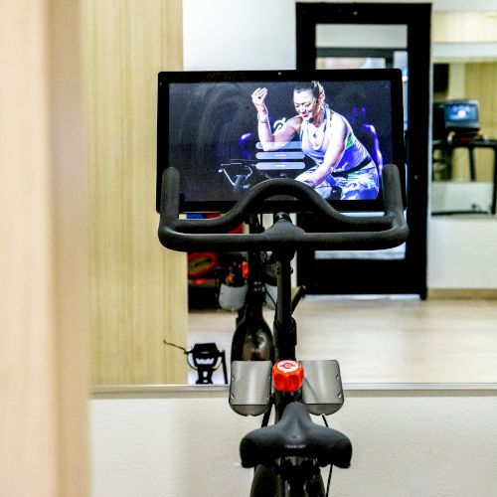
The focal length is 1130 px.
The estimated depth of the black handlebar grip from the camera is 7.5 feet.
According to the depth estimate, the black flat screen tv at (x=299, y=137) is 10.0 feet from the camera.
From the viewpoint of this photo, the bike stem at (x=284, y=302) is 8.2 feet away.
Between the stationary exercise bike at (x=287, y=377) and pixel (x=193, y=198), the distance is 2.7 feet.
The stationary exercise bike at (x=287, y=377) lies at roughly 7.7 feet from the camera.
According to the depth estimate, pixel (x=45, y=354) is 4.7 feet from the camera.
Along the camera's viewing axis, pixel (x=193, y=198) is 9.9 feet out.
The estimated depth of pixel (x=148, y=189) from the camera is 11.8 feet.
